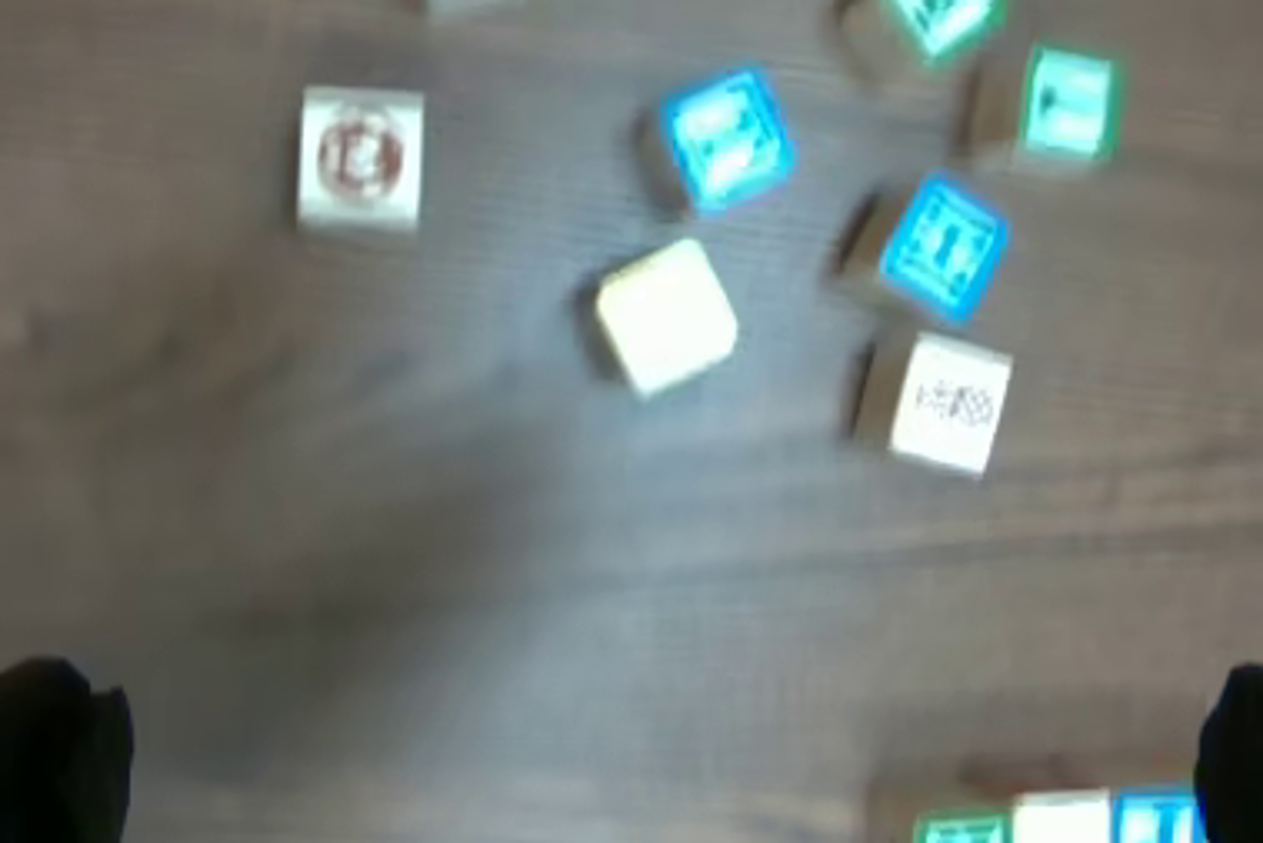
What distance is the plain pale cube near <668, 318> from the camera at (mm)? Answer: 291 millimeters
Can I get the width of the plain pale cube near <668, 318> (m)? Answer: 0.033 meters
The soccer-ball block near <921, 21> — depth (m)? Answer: 0.305 meters
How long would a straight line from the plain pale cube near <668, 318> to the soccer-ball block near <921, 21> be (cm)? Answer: 11.2 centimeters
